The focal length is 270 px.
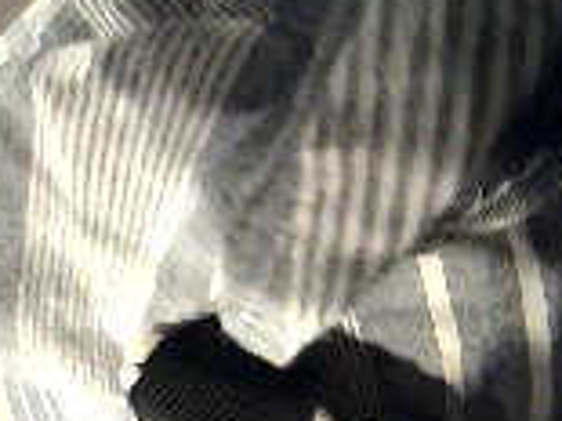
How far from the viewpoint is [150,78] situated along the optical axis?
0.043 meters

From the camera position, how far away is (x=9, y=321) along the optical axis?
5.4cm

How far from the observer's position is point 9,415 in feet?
0.167

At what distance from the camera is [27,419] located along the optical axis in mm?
52

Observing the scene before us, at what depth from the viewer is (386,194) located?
0.041 m

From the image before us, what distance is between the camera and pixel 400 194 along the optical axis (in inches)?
1.60
